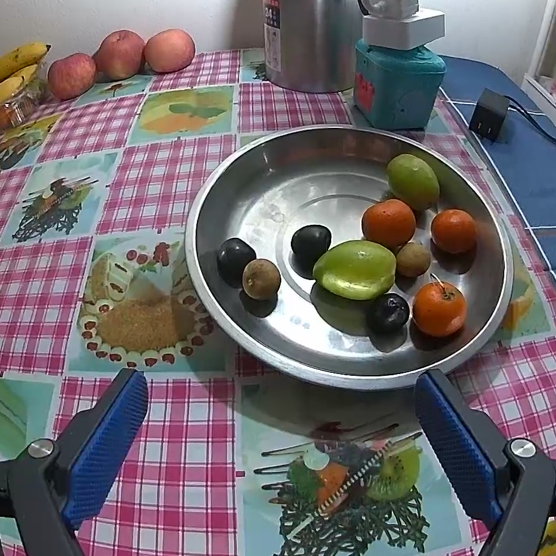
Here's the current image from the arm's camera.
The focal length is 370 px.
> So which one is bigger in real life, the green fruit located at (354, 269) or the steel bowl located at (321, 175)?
steel bowl
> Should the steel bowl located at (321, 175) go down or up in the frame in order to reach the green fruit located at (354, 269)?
down
